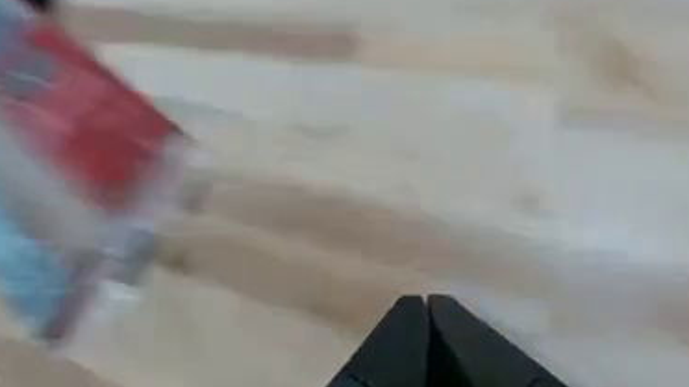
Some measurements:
1. Compute the depth of the point at 493,50 in camera coordinates. Roughly is fine.
Approx. 39 centimetres
2. Compute the depth of the point at 456,45 in camera coordinates. Roughly is fine.
Approx. 40 centimetres
3. Compute the depth of the point at 95,39 in camera coordinates. Roughly is fine.
Approx. 58 centimetres
4. Compute the depth of the point at 562,332 in camera coordinates. Roughly is fine.
Approx. 31 centimetres
5. Compute the depth of the point at 462,271 in camera coordinates. Roughly is fine.
Approx. 34 centimetres
